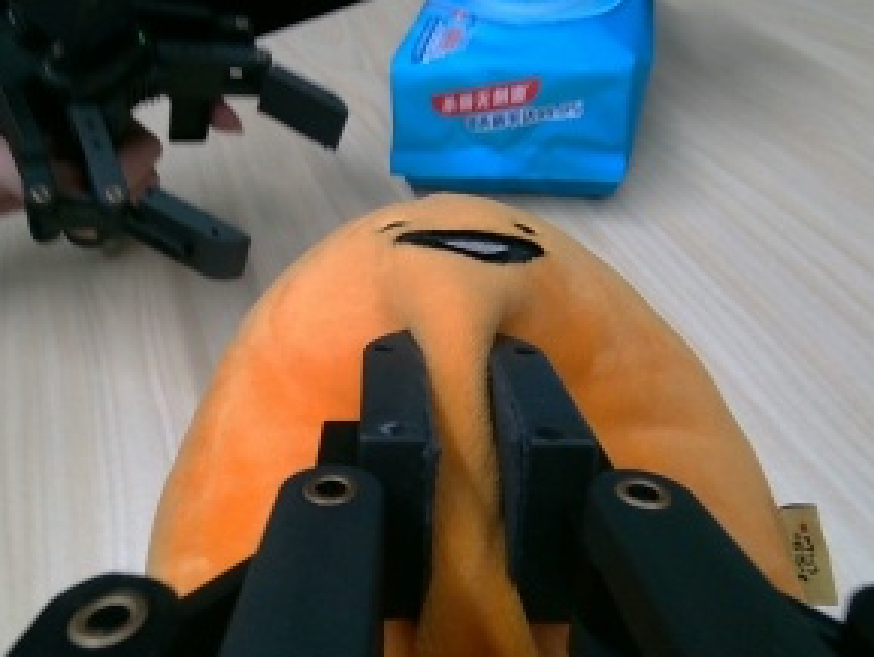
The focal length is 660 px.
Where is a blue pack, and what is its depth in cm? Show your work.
Pixel: (518, 71)
Opposite edges: (391, 84), (645, 84)
Span in the image = 645 − 391 = 254 px
Real span ≈ 11.2 cm
Distance from the camera = focal length × real span / span in the image = 660 × 11.2 / 254 = 29.1 cm
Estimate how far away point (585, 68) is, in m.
0.28
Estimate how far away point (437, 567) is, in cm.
8.3
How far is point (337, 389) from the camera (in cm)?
11.3
